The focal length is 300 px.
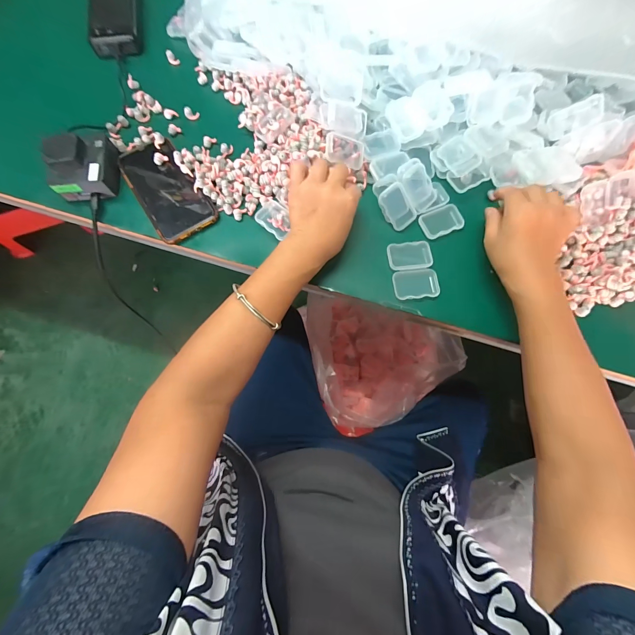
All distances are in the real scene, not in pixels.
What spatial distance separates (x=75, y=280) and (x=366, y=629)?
129.8cm

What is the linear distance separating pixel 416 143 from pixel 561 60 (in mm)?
230

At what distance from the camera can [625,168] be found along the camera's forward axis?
1.293ft

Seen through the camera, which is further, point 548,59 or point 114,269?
point 114,269

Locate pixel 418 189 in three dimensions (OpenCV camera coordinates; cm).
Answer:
(13.5, -17.1, 39.9)

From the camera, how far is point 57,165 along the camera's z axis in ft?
1.169

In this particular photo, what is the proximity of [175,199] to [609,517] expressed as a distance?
1.815 ft

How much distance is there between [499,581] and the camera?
23.9 centimetres

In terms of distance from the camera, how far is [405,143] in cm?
40.7

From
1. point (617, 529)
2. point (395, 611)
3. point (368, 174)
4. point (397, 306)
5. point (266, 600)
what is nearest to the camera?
point (266, 600)

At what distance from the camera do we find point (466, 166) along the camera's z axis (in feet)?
1.288

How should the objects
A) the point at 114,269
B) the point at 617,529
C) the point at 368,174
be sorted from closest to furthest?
1. the point at 617,529
2. the point at 368,174
3. the point at 114,269

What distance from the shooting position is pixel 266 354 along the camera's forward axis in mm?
524

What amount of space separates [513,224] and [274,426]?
1.450 feet

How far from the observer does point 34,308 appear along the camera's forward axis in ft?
3.395

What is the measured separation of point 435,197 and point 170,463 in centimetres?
42.2

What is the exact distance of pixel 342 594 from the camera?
20.7 centimetres

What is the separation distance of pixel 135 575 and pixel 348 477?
0.912ft

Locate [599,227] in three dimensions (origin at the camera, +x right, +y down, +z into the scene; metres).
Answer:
(0.363, -0.117, 0.384)

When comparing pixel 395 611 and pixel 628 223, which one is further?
pixel 628 223

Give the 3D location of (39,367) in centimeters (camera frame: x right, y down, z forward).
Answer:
(-99.9, 18.1, 107.1)

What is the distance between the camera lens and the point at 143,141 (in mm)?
414

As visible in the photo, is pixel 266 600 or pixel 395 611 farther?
pixel 395 611
